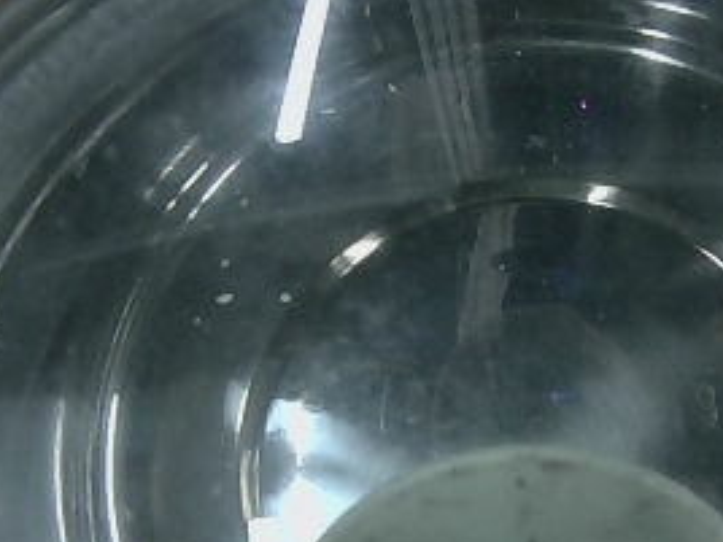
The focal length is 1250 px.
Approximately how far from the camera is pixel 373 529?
15.2 centimetres

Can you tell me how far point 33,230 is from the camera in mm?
210

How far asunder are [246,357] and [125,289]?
4.1 cm

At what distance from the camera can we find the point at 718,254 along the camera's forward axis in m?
0.26

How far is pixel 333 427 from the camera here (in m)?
0.28

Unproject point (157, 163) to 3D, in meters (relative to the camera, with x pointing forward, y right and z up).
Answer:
(0.223, -0.035, 0.019)

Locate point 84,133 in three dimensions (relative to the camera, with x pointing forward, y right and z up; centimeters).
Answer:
(20.5, -4.3, 2.1)

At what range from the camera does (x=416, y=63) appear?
23.0cm

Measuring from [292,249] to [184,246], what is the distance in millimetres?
26

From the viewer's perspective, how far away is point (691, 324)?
0.885ft

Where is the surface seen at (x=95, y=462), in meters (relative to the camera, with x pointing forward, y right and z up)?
(0.257, -0.053, -0.038)

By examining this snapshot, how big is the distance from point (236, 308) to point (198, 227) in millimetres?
27

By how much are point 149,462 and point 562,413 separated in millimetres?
90

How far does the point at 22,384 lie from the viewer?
0.23 metres

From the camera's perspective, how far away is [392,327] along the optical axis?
0.916 ft

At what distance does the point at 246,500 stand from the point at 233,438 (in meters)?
0.02

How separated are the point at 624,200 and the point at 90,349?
0.368ft

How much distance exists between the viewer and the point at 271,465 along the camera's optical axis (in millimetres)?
284
